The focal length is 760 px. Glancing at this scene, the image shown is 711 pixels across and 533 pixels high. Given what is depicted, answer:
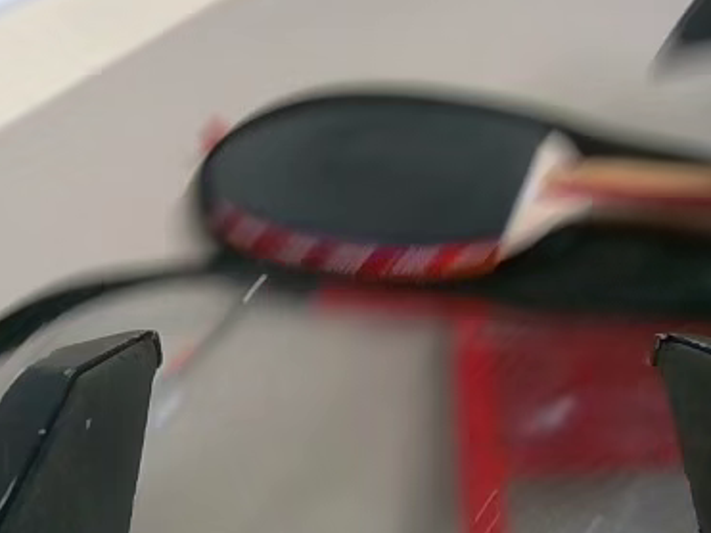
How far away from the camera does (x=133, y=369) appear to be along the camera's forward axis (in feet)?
0.31

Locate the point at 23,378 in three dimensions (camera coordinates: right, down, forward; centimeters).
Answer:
(-3.4, 1.1, 7.6)

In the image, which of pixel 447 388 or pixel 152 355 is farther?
pixel 447 388

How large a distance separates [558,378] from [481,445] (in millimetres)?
41

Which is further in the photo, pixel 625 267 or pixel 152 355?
pixel 625 267

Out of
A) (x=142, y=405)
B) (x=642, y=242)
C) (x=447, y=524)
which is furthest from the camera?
(x=642, y=242)

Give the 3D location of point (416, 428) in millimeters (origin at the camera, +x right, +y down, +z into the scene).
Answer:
(20, 54, 252)

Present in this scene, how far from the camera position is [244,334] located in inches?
11.71

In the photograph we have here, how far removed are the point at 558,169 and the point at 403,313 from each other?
102mm

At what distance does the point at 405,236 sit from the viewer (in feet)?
1.02

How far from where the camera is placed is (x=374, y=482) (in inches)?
9.30

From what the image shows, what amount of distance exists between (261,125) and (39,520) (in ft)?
1.17

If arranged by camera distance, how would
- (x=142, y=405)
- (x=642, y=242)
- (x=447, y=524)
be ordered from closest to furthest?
(x=142, y=405) < (x=447, y=524) < (x=642, y=242)

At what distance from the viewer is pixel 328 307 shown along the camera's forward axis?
305mm

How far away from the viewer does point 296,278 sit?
310 mm

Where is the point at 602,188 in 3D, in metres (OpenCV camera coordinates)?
(0.101, -0.032, 0.316)

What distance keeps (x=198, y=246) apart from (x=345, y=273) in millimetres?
86

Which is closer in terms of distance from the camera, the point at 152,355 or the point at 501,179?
the point at 152,355

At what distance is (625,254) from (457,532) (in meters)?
0.14

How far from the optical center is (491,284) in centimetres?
28.7

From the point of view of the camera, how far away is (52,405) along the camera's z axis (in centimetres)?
7.2

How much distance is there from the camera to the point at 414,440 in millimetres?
248

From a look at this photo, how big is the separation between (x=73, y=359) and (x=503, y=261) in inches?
9.00
